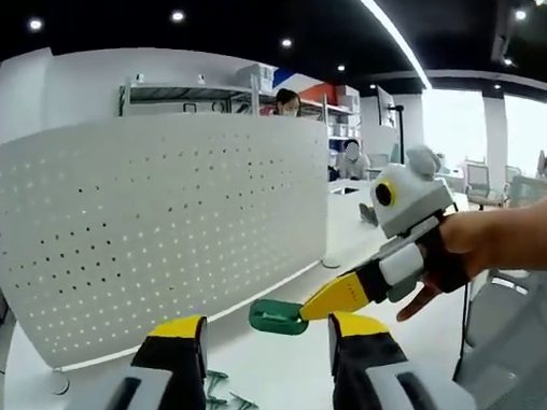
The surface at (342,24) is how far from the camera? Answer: Looks like 244.0 cm.
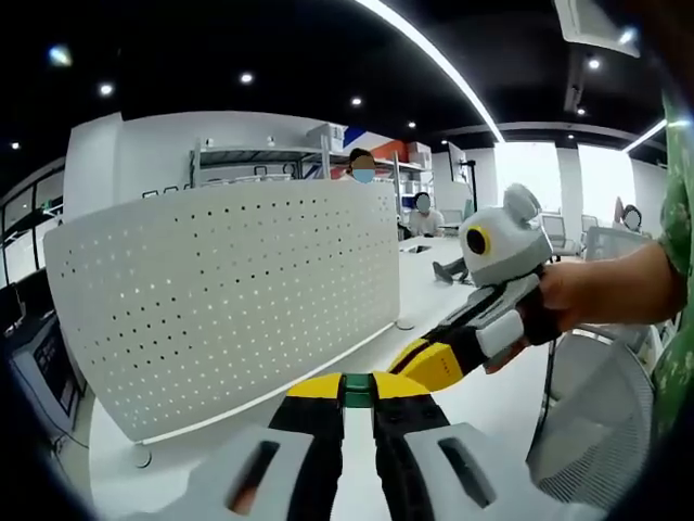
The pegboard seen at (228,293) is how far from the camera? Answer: Looks like 30.1 cm.
